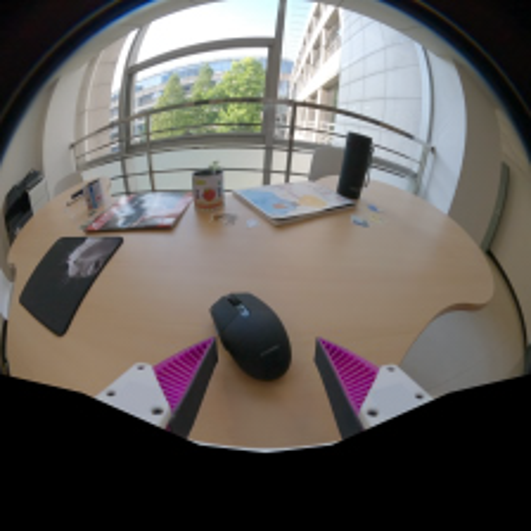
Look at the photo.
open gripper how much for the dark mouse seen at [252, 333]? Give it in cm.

5.6 centimeters

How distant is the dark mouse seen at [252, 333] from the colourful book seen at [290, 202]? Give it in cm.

37.2 centimeters

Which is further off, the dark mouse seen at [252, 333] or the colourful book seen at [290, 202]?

The colourful book

